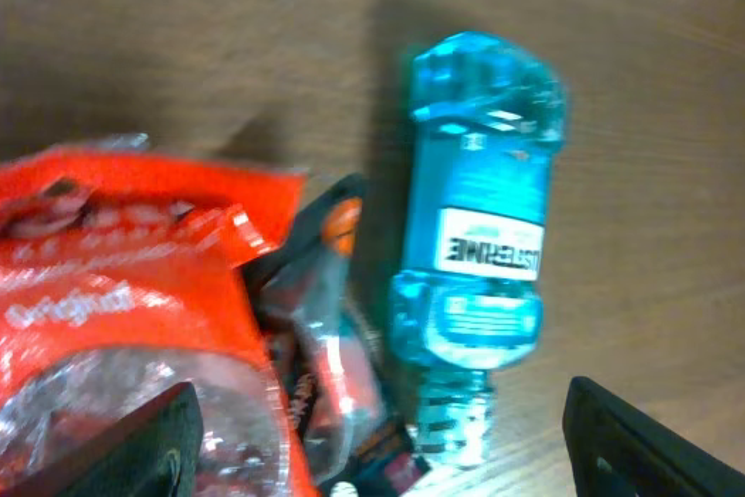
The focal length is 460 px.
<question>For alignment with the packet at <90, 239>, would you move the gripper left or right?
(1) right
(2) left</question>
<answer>(2) left</answer>
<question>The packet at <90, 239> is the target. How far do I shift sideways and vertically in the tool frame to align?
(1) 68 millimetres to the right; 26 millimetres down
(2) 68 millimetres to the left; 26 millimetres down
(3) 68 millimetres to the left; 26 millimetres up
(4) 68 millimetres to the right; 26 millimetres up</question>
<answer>(3) 68 millimetres to the left; 26 millimetres up</answer>
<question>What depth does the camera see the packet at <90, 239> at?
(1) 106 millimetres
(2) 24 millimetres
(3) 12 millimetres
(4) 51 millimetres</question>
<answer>(1) 106 millimetres</answer>
